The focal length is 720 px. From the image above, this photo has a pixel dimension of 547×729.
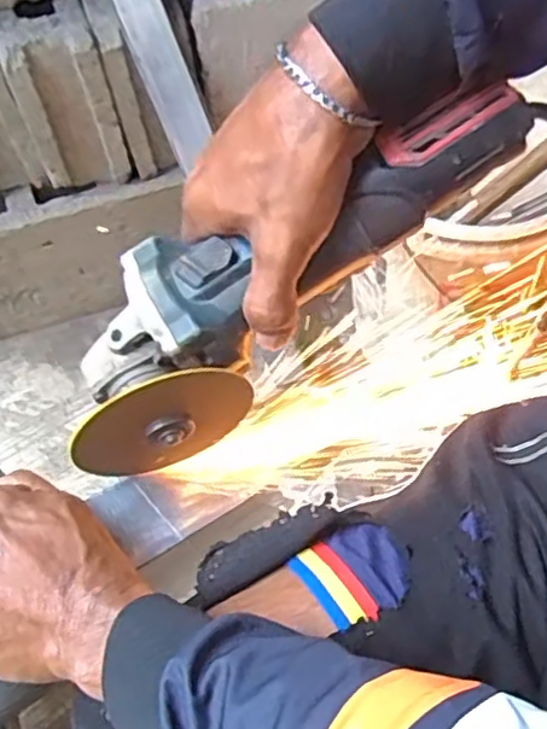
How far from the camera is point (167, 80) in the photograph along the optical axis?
88.6 centimetres

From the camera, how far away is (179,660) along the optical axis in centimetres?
28.2

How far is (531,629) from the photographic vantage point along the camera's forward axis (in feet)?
1.141

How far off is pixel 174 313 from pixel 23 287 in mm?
736

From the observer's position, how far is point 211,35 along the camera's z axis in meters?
0.865

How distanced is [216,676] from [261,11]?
75.2cm

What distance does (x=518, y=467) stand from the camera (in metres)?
0.396

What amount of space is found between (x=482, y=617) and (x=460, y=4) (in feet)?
0.887

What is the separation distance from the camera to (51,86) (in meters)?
0.899

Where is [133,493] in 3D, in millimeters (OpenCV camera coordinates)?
(-81, 81, 434)

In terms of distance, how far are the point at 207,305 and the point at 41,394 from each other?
0.760m

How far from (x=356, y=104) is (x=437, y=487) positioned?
0.196m

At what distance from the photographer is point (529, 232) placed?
0.744 meters

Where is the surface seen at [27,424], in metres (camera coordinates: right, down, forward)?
(-0.335, 0.101, 1.072)

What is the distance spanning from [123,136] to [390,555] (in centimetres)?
74.4

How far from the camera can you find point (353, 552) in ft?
1.228

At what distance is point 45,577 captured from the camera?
1.131ft

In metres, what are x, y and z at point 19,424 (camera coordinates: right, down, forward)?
(-0.344, 0.101, 1.073)
